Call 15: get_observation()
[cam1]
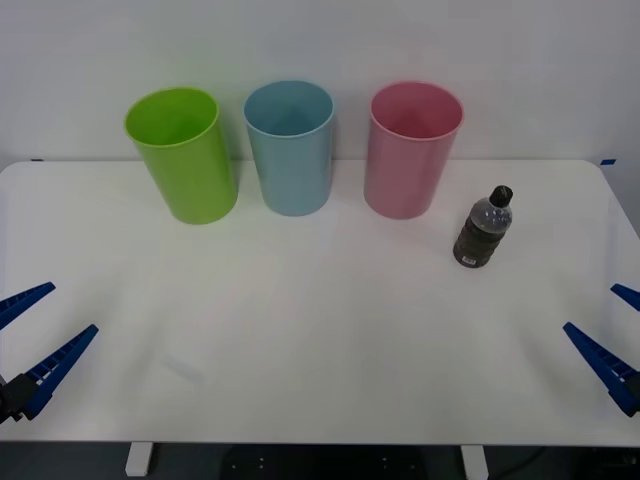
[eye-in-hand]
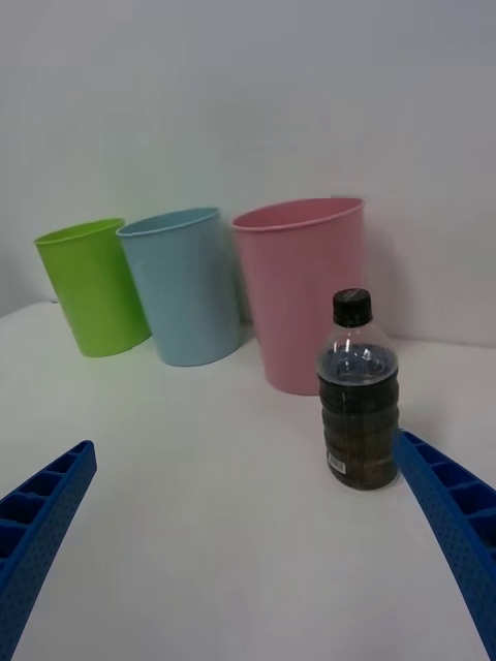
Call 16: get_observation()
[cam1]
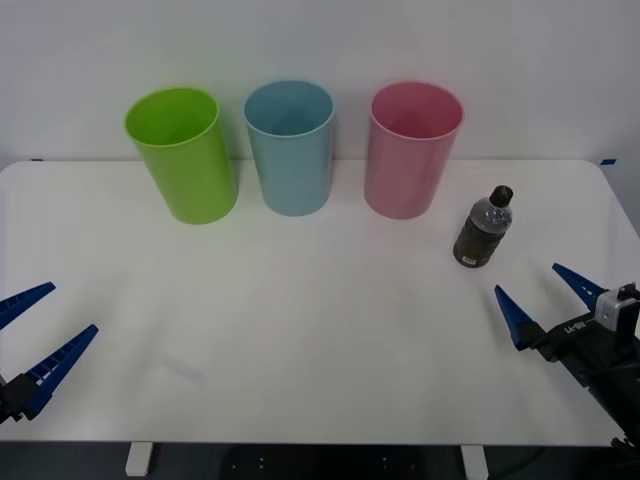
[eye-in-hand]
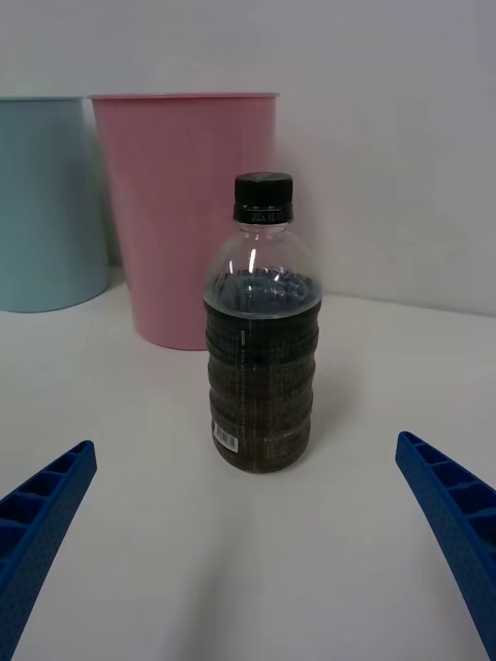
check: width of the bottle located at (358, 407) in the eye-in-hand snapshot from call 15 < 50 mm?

No.

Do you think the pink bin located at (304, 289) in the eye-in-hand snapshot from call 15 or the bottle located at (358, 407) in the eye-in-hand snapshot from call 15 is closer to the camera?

bottle

